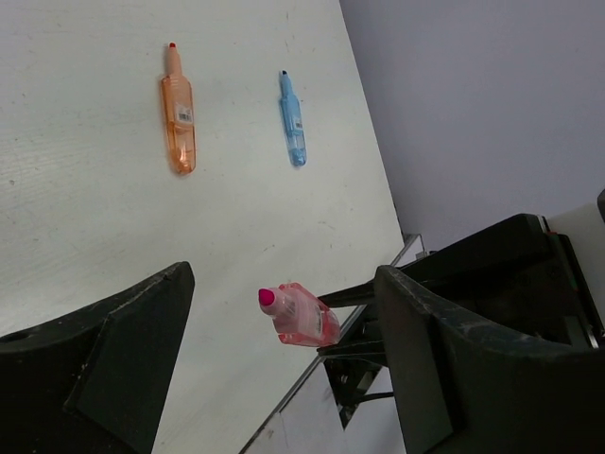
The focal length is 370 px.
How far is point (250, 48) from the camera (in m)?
0.417
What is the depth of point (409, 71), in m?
0.630
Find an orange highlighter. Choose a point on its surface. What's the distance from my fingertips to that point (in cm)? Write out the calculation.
Where the fingertips would meet: at (282, 272), depth: about 14.9 cm
Orange highlighter: at (177, 96), depth: about 31.9 cm
Ahead = object depth - fingertip depth = 31.9 - 14.9 = 17.0 cm
Right of the fingertips: about -9.7 cm
Down from the fingertips: about -13.2 cm
Distance = sqrt(ahead^2 + right^2 + down^2) = sqrt(17.0^2 + (-9.7)^2 + (-13.2)^2) = 23.6 cm
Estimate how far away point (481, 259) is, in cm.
18.7
